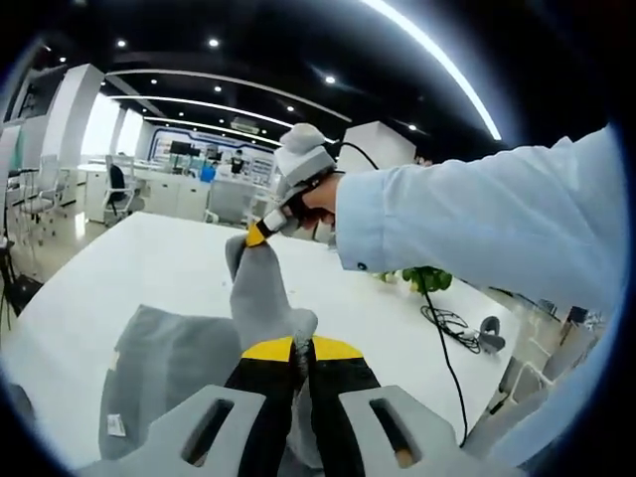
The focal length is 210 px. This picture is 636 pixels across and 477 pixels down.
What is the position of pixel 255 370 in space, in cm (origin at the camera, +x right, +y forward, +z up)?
(-2.3, 7.6, -5.4)

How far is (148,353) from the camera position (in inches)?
9.13

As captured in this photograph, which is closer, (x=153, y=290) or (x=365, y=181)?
(x=365, y=181)

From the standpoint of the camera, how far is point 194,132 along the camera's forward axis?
506.0 centimetres

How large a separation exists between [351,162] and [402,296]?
137.41 inches

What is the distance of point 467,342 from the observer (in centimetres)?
54.4

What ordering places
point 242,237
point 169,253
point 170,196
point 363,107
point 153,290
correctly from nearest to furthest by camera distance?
1. point 242,237
2. point 153,290
3. point 169,253
4. point 170,196
5. point 363,107

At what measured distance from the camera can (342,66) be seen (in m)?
2.155

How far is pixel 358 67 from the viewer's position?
2079 millimetres

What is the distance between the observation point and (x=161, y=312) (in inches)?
13.16

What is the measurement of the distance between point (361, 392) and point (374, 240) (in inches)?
6.24

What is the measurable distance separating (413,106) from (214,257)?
138.66 inches

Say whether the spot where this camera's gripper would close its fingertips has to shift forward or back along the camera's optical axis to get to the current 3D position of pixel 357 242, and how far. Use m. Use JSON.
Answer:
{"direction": "forward", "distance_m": 0.087}

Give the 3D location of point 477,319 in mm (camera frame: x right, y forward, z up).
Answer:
(851, 772, -389)

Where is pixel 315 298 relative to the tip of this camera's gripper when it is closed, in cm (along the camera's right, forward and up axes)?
(1.7, 49.9, -11.7)

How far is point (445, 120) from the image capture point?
98.41 inches

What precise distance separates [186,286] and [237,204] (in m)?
2.151

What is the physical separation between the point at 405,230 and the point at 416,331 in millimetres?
553

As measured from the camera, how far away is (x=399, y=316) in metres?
0.650

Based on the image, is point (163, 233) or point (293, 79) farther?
point (293, 79)

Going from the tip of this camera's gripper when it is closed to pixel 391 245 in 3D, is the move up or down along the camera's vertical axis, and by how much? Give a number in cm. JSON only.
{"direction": "up", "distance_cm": 4.8}

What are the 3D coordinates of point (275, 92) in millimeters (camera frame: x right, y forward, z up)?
(-694, 3402, 2996)

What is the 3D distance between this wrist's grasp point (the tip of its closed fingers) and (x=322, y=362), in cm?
4.2

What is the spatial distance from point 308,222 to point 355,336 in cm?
33.1

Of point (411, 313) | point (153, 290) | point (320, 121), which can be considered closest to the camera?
point (153, 290)

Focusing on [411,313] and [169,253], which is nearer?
[169,253]

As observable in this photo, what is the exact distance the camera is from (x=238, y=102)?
407.3 centimetres
